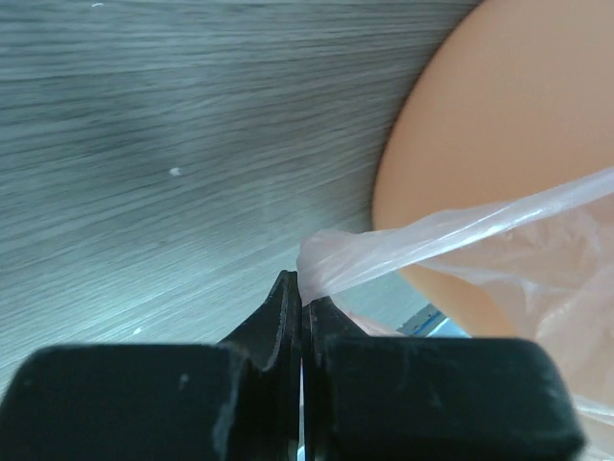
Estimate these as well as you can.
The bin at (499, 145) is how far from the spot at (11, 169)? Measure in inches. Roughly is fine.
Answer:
approximately 7 inches
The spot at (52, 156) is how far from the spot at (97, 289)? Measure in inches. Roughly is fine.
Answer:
approximately 2 inches
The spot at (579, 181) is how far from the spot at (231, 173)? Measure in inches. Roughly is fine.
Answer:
approximately 6 inches
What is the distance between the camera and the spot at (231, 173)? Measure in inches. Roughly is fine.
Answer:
approximately 6 inches
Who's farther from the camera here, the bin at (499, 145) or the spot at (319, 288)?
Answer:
the bin at (499, 145)
